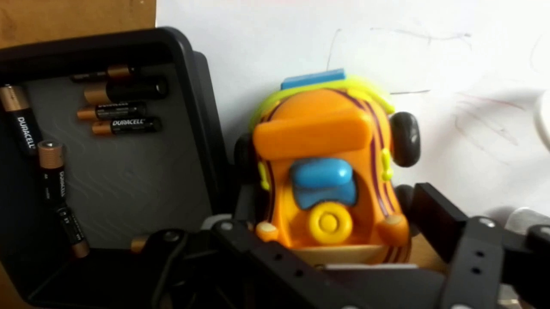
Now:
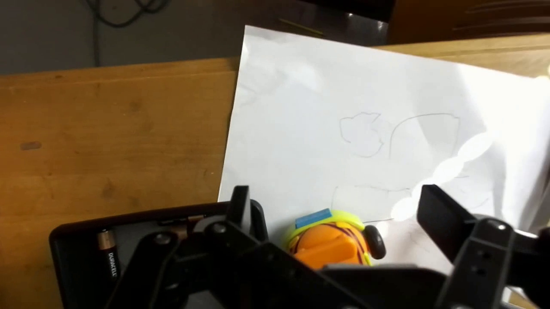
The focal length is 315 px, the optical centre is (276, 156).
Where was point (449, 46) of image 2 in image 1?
out of view
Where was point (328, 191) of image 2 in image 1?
[325, 37]
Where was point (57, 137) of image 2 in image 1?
out of view
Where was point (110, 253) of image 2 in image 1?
[19, 117]
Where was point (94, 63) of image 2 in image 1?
out of view
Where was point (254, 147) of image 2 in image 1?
out of view
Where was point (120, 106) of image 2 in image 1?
out of view
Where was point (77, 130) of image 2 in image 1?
out of view
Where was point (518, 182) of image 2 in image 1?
out of view
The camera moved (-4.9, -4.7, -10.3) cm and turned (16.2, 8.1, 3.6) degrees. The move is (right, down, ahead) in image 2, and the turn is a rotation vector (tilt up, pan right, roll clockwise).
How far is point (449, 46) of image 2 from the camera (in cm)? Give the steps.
Match in image 1: out of view, so can't triangulate
Estimated depth ~ 26.8 cm
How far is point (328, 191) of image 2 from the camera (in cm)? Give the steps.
Match in image 1: (325, 37)
Lens distortion: small
Corrected for the turn = (325, 37) rotated by (-16.2, -8.1, -3.6) degrees = (274, 131)
Disparity in y = 131 - 191 = -60 px
Pixels from centre = 131 - 156 = -25 px
Depth = (focal length * move down - pixels from centre * move ahead) / disparity = (315 * (-4.7) - (-25) * (-10.3)) / (-60) = (-1480.5 - 257.5) / (-60) = -1738 / (-60) = 29.0 cm
